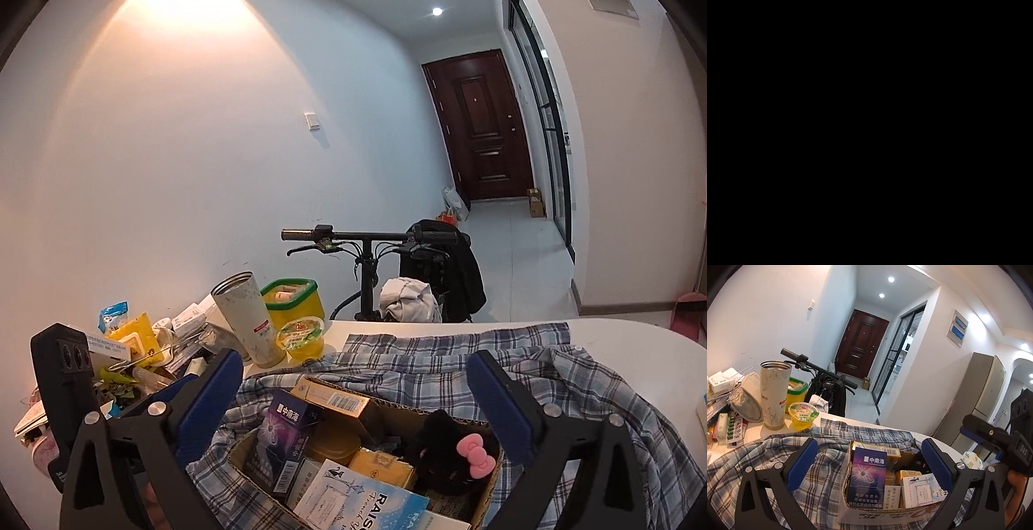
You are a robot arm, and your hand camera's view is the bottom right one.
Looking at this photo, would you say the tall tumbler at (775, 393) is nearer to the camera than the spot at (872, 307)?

Yes.

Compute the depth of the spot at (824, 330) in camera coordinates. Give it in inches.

Approximately 62.6 inches.

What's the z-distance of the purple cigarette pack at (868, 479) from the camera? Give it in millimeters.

Approximately 152 millimeters.

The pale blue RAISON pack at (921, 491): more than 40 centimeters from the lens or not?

No.

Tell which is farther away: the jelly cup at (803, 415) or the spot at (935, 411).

The spot at (935, 411).

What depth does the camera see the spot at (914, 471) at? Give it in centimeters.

Approximately 20.8 centimeters.

